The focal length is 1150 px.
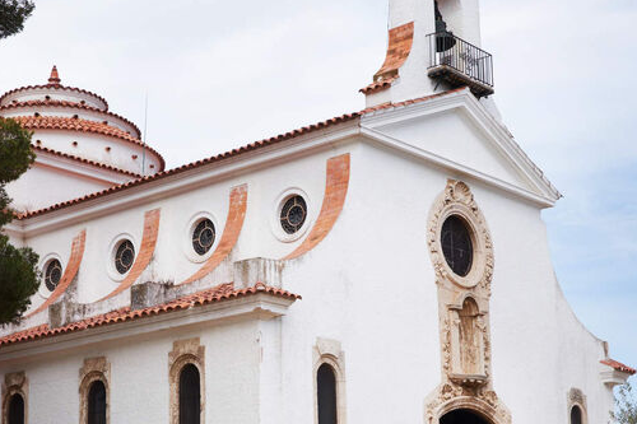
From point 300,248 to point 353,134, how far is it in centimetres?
228

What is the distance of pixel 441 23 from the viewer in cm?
2341

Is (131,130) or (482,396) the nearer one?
(482,396)

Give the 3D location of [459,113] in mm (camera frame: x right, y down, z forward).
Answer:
(2605, -1812, 21703)

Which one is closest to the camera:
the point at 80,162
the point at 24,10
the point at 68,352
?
the point at 24,10

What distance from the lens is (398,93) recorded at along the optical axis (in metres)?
21.3

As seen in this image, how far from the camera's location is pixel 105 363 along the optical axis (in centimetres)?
1933

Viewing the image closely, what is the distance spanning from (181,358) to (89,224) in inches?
243

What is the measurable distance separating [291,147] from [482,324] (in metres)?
4.71

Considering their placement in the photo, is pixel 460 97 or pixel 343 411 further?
pixel 460 97

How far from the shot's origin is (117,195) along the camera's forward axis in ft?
73.8

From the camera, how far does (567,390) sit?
73.6 feet

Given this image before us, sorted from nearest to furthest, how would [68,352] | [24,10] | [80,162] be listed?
1. [24,10]
2. [68,352]
3. [80,162]

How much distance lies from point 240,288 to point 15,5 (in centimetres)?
522

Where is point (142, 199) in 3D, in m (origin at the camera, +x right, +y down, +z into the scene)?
(-3.44, -0.25, 22.29)

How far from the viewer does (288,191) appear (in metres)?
20.0

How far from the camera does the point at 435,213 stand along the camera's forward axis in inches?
810

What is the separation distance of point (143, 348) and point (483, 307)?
625cm

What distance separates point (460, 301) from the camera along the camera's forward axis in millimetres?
20417

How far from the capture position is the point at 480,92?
76.9 ft

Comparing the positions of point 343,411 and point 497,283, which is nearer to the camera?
point 343,411

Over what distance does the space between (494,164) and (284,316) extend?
22.6ft

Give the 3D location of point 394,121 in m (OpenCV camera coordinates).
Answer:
(1.29, -1.54, 19.92)
